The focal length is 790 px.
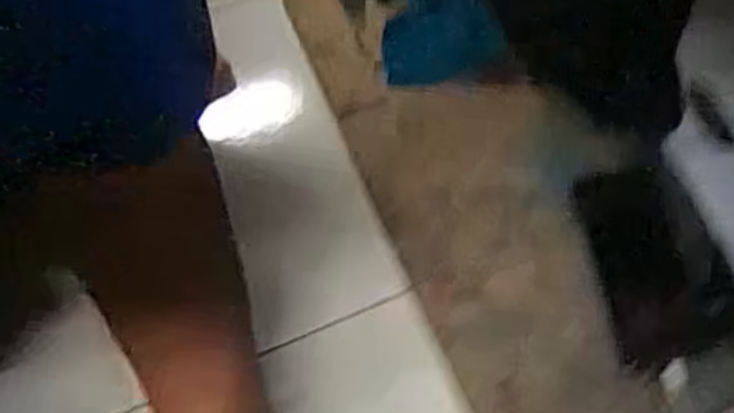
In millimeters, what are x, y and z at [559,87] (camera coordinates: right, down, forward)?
(167, -104, 665)

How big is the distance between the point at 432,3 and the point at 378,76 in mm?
86

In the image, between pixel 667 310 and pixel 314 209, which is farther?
pixel 314 209

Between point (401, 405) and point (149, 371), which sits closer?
point (149, 371)

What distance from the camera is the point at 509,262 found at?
0.631 m

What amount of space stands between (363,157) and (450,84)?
97 millimetres

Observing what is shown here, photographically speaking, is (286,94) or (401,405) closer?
(401,405)

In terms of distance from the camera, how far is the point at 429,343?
2.026 ft

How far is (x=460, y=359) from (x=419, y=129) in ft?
0.638

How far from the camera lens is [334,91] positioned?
69.3 centimetres

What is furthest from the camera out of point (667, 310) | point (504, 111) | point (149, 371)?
point (504, 111)

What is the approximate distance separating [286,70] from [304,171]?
0.303ft

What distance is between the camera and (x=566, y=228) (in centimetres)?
63.3

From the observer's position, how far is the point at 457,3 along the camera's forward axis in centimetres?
70.3

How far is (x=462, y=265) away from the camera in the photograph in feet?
2.085

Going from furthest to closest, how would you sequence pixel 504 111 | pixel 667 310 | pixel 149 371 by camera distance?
pixel 504 111, pixel 667 310, pixel 149 371

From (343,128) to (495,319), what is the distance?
0.207 metres

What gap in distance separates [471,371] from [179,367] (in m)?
0.261

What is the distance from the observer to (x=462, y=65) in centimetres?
68.3

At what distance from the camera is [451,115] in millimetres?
669

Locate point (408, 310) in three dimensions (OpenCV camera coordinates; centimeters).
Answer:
(3.4, 8.1, 62.7)

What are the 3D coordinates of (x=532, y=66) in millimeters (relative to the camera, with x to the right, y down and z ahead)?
(145, -123, 675)

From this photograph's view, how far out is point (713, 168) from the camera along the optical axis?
629mm
